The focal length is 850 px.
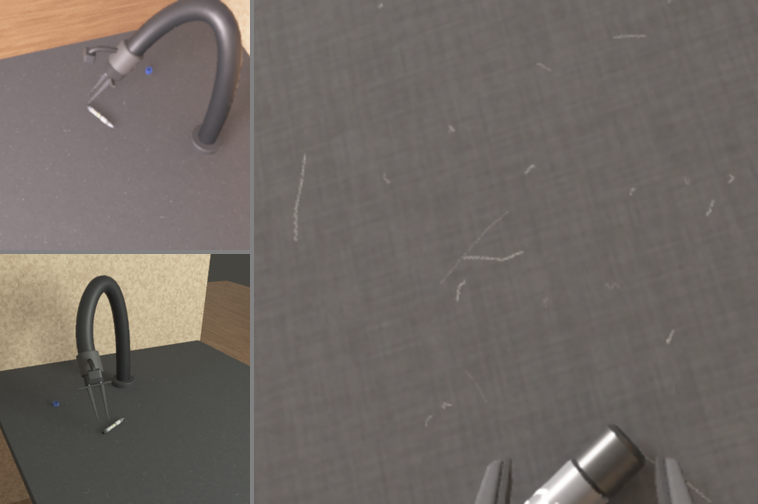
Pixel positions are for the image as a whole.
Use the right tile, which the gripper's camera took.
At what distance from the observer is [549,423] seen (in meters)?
0.176

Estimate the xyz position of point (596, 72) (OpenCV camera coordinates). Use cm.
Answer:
(2.1, -4.1, 19.4)

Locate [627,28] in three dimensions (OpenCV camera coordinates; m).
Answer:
(0.028, -0.052, 0.194)

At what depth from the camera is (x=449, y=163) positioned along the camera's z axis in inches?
7.78

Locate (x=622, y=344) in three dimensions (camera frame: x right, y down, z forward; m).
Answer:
(0.024, 0.020, 0.176)

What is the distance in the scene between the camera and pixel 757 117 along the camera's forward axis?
18.1cm

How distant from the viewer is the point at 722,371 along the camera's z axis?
0.169 m

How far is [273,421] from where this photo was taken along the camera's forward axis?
193mm

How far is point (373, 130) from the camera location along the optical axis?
0.205m

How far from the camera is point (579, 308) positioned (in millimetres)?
180

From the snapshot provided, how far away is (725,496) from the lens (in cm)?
16.3

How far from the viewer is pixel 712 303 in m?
0.173
